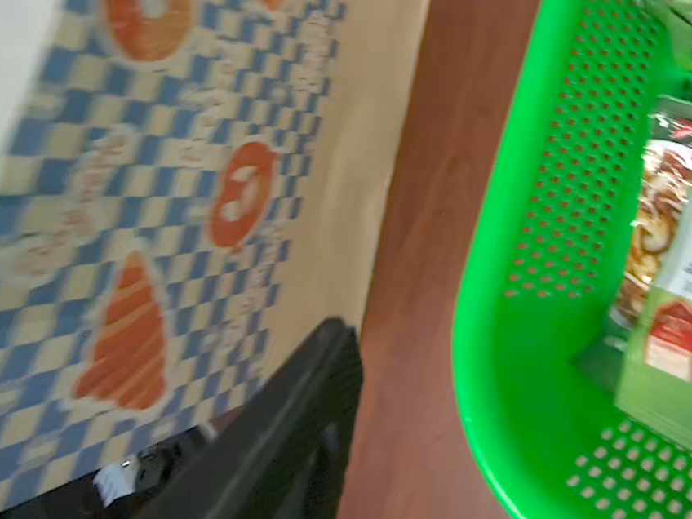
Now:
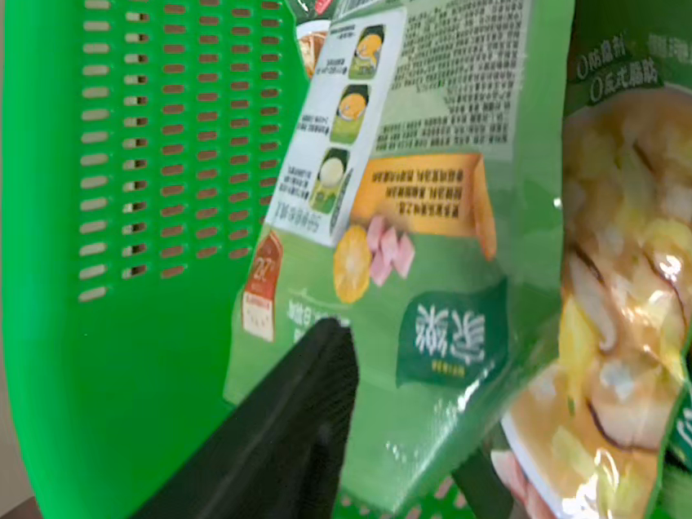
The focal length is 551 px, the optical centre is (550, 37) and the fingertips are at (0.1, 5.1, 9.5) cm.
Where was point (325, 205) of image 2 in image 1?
out of view
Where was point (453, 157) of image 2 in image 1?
out of view
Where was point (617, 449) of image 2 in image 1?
out of view
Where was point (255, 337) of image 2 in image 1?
[664, 373]
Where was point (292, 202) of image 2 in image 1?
out of view
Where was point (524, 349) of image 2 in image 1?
out of view
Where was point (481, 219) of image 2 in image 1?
out of view
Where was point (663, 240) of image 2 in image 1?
out of view
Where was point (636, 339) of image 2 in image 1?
out of view
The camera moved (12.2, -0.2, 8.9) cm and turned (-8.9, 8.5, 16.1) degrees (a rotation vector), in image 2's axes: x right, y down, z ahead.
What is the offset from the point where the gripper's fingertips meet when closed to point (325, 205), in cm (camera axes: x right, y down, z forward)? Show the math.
In image 1: out of view, so can't triangulate
Depth ≈ 14.3 cm
Right of the camera ≈ -5.8 cm
Down from the camera ≈ 4.1 cm
From the fingertips = (right, down, depth) - fingertips = (-5.8, 4.1, 14.3) - (0.1, 5.1, 9.5) = (-5.9, -1.0, 4.8) cm
Would the fingertips close on that exact spot? no
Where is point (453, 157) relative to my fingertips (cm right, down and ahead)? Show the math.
In image 1: out of view, so can't triangulate
Depth ≈ 11.5 cm
Right of the camera ≈ -2.0 cm
Down from the camera ≈ 2.3 cm
From the fingertips = (right, down, depth) - fingertips = (-2.0, 2.3, 11.5) - (0.1, 5.1, 9.5) = (-2.1, -2.8, 2.0) cm
Would the fingertips close on that exact spot? no
